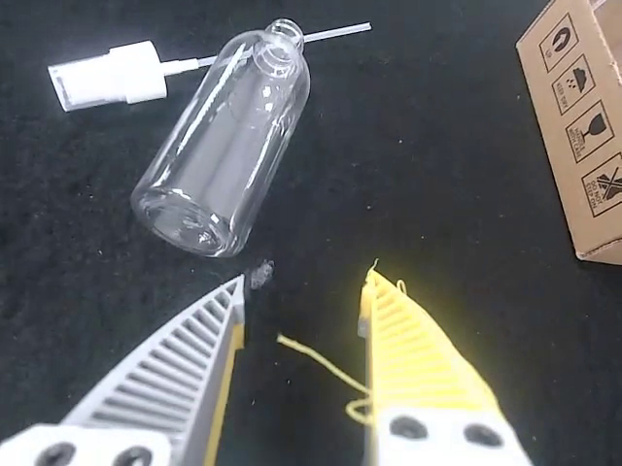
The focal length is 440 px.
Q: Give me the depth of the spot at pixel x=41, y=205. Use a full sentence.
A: The camera depth at the spot at pixel x=41, y=205 is 18.1 centimetres.
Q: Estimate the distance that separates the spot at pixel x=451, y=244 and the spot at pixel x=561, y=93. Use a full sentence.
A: The actual distance between the spot at pixel x=451, y=244 and the spot at pixel x=561, y=93 is close to 12.2 centimetres.
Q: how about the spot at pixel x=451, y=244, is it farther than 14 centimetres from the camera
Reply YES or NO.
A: YES
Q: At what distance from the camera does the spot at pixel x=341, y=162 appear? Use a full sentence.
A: In this image, the depth of the spot at pixel x=341, y=162 is roughly 22.8 centimetres.
